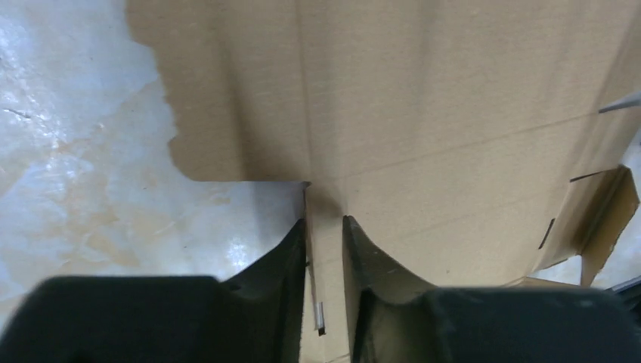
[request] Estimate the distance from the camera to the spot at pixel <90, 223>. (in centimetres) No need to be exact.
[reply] 12 cm
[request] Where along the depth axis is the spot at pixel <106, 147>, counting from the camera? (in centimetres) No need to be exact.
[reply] 11 cm
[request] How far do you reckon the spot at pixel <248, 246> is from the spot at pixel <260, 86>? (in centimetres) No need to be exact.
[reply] 7 cm
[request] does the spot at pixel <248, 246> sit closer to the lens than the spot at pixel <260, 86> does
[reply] No
